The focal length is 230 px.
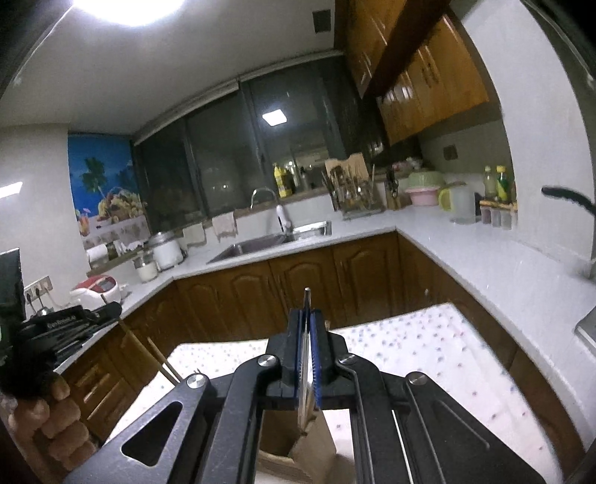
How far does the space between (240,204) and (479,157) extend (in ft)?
5.950

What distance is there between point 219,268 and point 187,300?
1.285 ft

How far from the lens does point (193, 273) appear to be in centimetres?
133.3

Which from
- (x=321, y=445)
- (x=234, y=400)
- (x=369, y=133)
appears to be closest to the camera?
(x=234, y=400)

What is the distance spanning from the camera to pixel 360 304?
1278 millimetres

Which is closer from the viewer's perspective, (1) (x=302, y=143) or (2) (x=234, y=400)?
(2) (x=234, y=400)

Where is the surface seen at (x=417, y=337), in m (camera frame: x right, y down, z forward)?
(0.237, 0.170, 0.413)

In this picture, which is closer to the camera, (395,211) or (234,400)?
(234,400)

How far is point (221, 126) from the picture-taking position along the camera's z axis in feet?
5.703

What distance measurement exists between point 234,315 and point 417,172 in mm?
1552

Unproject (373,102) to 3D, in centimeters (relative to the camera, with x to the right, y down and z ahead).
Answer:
(57.9, -126.9, 153.0)

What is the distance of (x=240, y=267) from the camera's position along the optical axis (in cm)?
129.0

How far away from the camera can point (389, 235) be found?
44.92 inches

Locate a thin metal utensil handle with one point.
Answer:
[306,298]

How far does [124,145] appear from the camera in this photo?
64.70 inches

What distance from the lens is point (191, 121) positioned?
1.734m

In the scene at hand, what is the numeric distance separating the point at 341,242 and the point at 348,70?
154.6cm

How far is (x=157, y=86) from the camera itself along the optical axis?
118.5 cm
